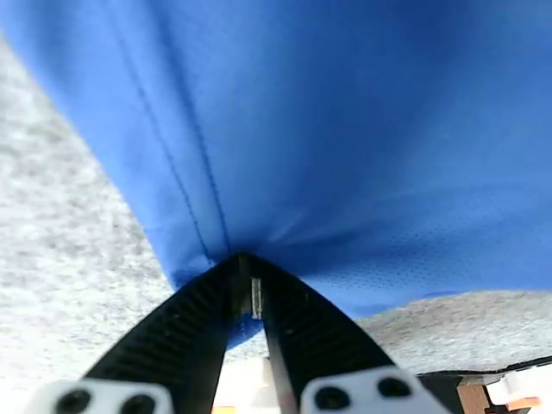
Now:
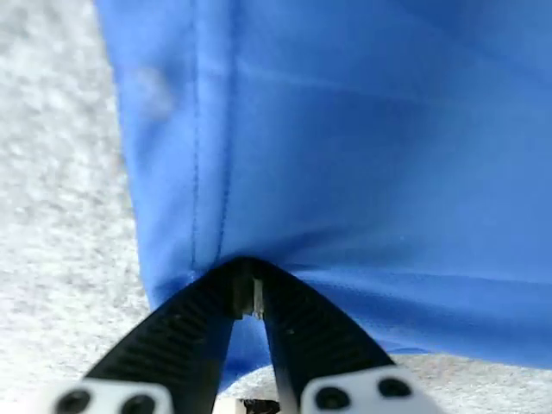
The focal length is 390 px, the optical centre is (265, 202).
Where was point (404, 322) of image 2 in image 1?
[447, 257]
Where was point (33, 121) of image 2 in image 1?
out of view
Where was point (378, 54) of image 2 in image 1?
out of view
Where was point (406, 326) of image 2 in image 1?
[449, 262]
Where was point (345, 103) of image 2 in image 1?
out of view
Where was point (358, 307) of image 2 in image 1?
[392, 245]
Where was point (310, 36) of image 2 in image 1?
out of view
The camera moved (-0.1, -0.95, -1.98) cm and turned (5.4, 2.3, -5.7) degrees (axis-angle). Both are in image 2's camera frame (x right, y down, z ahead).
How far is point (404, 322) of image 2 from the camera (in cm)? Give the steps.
Match in image 1: (447, 257)
Lens distortion: small
With the camera's turn undone = (447, 257) rotated by (-5.4, -2.3, 5.7) degrees = (424, 311)
Disparity in x = 424 - 404 = 20 px
Pixels from centre = 424 - 265 = 159 px
Depth = (focal length × move right - pixels from centre × move ahead) / disparity = (390 × (-0.1) - 159 × (-1.98)) / 20 = (-39 - (-314.82)) / 20 = 275.82 / 20 = 13.8 cm
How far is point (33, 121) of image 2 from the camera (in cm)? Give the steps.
Match in image 1: out of view, so can't triangulate
Estimated depth ≈ 8.5 cm
